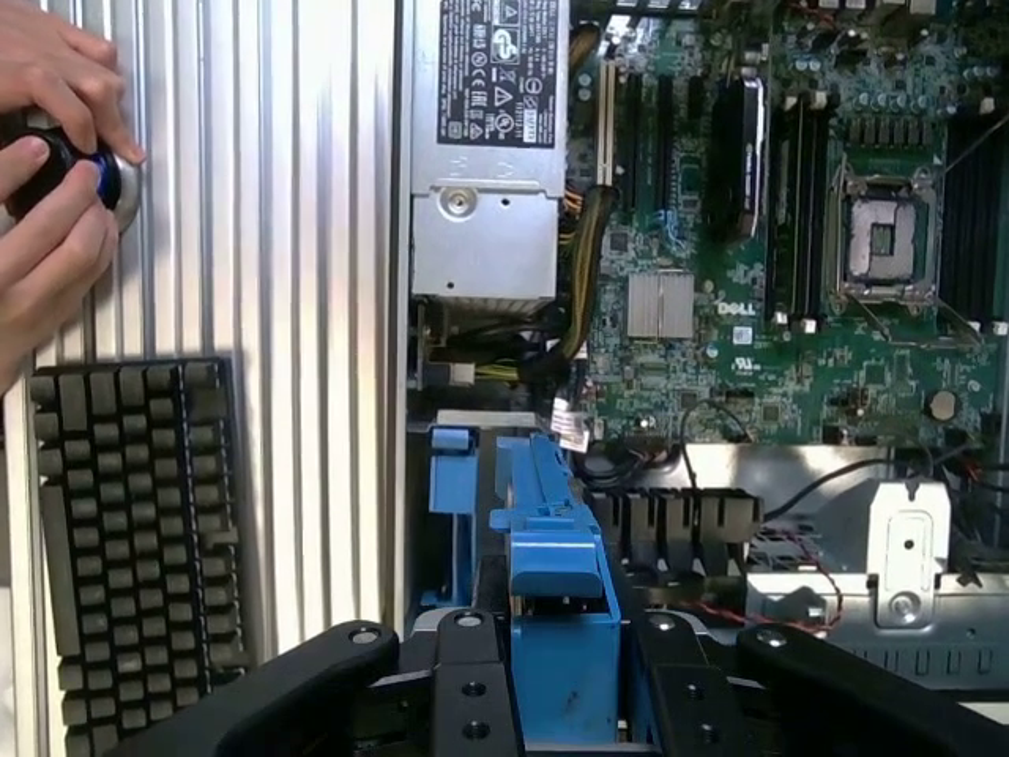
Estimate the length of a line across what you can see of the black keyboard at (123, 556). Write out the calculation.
True span ≈ 12.1 cm
Opposite edges: (48, 563), (236, 547)
Apparent span = √((236 − 48)² + (563 − 547)²) = 189 px
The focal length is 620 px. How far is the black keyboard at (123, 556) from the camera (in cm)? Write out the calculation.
Depth = focal length × true span ÷ apparent span = 620 × 12.1 ÷ 189 = 39.7 cm
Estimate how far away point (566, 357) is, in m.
0.350
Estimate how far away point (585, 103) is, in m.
0.407
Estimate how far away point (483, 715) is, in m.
0.078
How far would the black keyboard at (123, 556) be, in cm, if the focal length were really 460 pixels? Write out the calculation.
Depth = focal length × true span ÷ apparent span = 460 × 12.1 ÷ 189 = 29.4 cm
